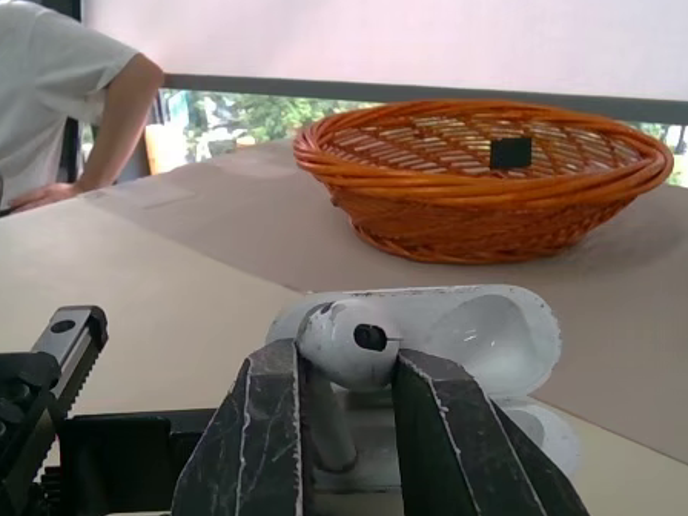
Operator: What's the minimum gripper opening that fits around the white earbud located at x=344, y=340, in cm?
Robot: Maybe 1.7 centimetres.
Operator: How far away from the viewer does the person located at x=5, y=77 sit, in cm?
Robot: About 108.3 centimetres.
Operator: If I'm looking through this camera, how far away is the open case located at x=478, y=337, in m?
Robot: Roughly 0.108 metres from the viewpoint.
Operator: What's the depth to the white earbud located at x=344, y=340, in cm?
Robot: Around 9.6 centimetres.
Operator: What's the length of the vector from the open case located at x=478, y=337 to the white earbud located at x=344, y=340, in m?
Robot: Around 0.027 metres, point to point.
